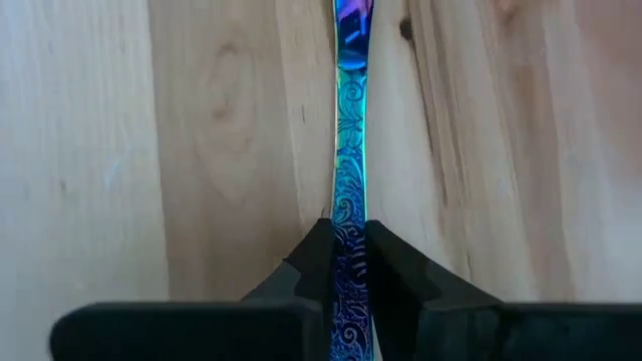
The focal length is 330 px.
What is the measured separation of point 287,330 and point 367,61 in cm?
10.7

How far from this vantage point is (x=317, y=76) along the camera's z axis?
11.7cm

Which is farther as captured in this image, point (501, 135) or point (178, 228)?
point (501, 135)

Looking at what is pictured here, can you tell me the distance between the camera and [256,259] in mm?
107

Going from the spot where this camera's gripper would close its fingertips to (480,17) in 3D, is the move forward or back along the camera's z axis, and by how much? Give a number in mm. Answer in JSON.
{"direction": "forward", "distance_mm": 23}

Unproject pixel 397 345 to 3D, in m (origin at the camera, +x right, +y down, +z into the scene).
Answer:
(0.017, 0.037, 0.072)

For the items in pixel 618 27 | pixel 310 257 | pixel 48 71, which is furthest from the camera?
pixel 618 27

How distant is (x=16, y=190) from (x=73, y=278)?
3.1 cm

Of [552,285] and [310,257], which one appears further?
[552,285]

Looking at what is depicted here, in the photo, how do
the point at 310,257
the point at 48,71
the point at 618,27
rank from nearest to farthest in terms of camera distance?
the point at 310,257
the point at 48,71
the point at 618,27

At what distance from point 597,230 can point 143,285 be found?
0.563ft

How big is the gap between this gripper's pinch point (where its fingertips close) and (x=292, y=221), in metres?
0.02

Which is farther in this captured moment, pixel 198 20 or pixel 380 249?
pixel 198 20

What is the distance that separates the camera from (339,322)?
0.305 feet

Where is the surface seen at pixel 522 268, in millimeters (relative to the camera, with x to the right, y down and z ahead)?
(78, 34, 124)

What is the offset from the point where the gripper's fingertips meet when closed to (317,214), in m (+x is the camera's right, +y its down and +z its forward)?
(-0.011, -0.006, 0.003)

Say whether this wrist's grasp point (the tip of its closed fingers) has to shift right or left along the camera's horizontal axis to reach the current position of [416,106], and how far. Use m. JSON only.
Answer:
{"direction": "right", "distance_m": 0.026}

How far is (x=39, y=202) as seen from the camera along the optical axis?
97mm

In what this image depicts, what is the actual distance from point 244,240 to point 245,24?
0.07m

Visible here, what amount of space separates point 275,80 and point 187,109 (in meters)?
0.03

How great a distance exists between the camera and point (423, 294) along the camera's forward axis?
0.06 m

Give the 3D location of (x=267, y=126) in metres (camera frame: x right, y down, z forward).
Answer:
(-0.018, -0.018, 0.112)

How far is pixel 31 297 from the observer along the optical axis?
0.09m

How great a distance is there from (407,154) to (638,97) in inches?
4.49

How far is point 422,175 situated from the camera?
0.12 metres

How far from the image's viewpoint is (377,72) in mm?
121

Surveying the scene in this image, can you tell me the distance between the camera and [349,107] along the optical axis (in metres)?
0.11
